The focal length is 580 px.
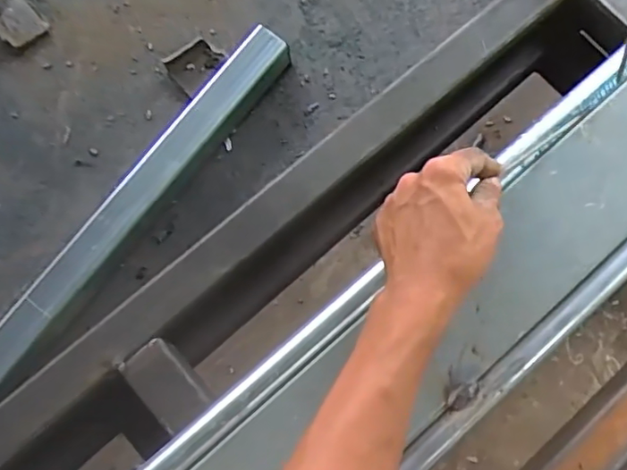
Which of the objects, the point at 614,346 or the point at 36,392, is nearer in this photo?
the point at 36,392

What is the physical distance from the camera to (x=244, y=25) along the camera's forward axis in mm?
681

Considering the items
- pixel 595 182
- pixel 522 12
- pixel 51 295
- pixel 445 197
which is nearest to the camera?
pixel 445 197

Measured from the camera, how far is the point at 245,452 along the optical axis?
41.9 cm

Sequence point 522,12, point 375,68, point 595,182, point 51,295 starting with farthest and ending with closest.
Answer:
point 375,68 > point 51,295 > point 522,12 > point 595,182

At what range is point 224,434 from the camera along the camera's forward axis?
1.370 feet

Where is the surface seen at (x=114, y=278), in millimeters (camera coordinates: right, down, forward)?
(-209, 46, 613)

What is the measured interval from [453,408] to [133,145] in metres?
0.441

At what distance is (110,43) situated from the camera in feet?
2.235

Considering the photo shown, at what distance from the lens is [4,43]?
0.681m

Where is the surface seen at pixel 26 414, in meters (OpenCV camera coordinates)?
(-0.245, 0.153, 0.497)

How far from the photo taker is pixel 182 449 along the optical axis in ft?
1.353

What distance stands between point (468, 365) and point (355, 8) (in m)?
0.451

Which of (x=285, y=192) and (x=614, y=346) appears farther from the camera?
(x=614, y=346)

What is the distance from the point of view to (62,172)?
2.120 ft

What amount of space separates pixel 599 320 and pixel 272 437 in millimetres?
371

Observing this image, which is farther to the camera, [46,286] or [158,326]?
[46,286]

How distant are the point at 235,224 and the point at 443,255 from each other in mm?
185

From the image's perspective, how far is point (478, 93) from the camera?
54.5cm

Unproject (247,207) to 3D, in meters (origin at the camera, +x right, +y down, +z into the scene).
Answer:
(-0.054, -0.022, 0.476)

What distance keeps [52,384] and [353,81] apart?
437 millimetres

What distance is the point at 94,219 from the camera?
0.583 meters

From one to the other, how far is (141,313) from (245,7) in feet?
1.329
